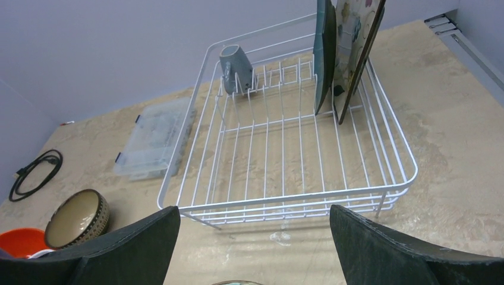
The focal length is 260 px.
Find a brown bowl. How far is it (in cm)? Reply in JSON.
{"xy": [79, 221], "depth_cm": 49.7}
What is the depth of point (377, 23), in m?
0.296
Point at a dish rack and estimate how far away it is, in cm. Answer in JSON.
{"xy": [280, 163], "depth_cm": 45.4}
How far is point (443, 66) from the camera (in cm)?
47.1
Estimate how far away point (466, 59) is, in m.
0.483
